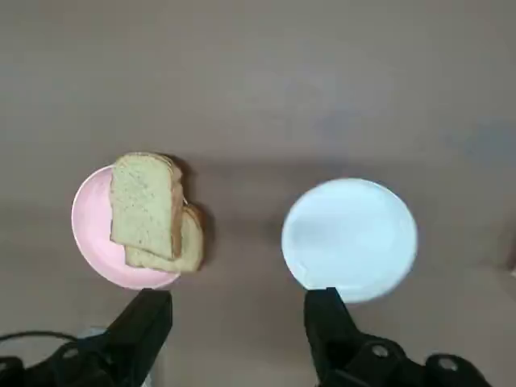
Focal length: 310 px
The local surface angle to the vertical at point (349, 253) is 89°.
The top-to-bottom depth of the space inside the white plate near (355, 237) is 15 mm.
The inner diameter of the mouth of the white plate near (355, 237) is 174 mm.
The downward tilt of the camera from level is 76°.
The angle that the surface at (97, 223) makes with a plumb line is 67°.
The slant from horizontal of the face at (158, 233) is 8°.
